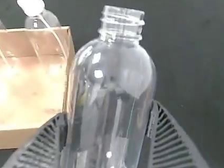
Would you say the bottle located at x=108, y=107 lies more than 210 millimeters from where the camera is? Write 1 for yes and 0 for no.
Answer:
0
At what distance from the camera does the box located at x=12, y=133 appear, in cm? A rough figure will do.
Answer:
Approximately 26 centimeters
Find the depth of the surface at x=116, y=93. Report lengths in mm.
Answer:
Approximately 107 millimeters
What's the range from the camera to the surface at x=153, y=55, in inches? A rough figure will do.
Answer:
Approximately 13 inches
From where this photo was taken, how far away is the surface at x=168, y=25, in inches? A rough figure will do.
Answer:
Approximately 14 inches
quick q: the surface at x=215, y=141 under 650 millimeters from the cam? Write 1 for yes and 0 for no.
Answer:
1
